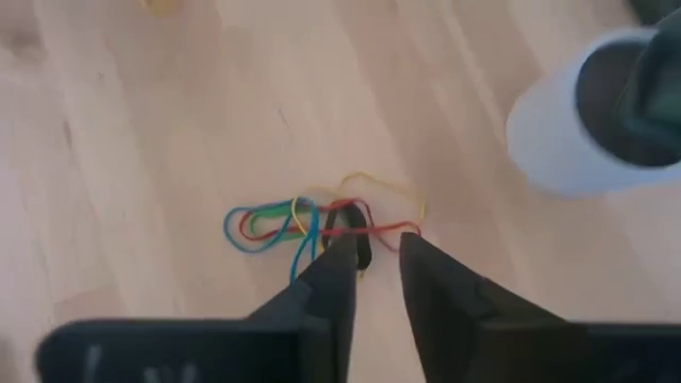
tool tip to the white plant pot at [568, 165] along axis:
125mm
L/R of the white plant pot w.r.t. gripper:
right
